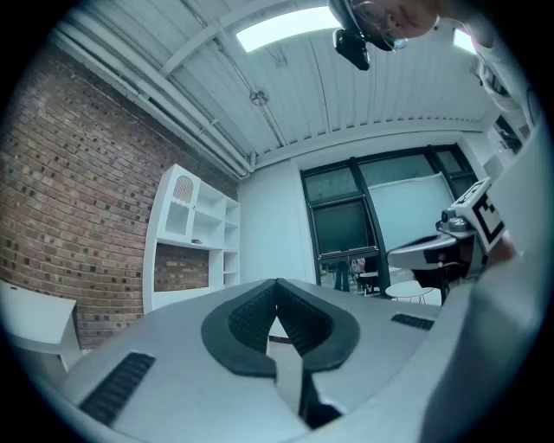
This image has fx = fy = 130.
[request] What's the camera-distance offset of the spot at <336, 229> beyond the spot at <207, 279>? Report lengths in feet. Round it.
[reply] That's about 2 feet.
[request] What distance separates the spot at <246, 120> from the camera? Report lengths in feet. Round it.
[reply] It's roughly 5 feet from the lens.
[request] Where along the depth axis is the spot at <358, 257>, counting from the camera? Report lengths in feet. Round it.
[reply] 5 feet or so.
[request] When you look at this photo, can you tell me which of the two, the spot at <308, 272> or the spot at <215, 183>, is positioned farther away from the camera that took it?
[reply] That would be the spot at <215, 183>.
